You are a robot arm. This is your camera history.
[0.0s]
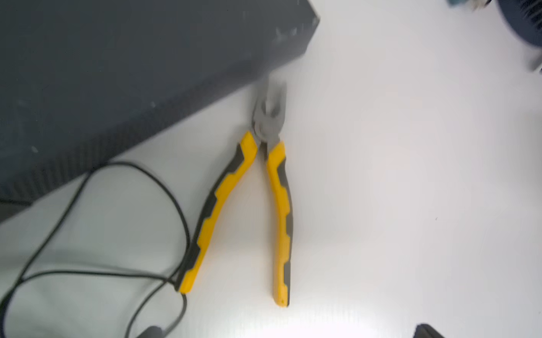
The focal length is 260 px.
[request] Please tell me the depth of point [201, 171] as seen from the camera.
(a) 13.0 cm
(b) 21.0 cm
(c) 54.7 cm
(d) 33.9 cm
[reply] b
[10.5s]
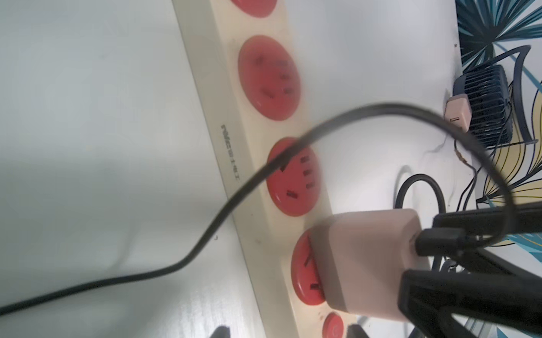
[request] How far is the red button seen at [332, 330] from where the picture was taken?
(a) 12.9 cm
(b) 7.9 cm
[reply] a
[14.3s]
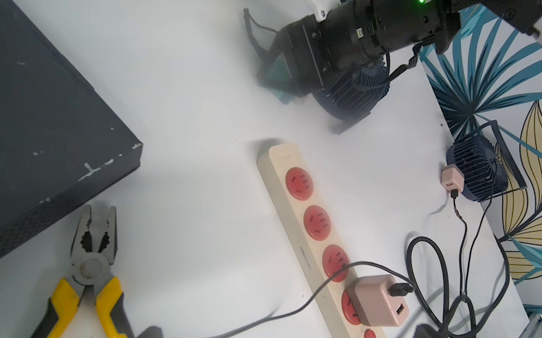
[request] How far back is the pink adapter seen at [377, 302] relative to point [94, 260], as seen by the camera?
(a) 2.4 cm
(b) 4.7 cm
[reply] b
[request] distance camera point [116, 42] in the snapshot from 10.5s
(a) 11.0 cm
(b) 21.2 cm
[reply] a
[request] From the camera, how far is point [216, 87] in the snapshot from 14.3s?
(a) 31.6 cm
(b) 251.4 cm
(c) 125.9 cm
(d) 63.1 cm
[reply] a
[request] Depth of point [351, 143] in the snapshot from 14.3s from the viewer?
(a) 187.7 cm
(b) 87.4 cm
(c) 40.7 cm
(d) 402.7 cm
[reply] c
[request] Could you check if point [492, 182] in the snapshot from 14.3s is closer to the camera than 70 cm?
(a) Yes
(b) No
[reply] a
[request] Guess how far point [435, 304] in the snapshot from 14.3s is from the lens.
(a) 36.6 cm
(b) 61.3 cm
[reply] a
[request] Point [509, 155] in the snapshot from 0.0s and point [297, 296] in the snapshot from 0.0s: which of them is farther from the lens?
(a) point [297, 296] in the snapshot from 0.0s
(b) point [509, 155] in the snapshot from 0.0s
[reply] b
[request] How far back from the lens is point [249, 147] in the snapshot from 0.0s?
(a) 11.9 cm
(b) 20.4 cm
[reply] b
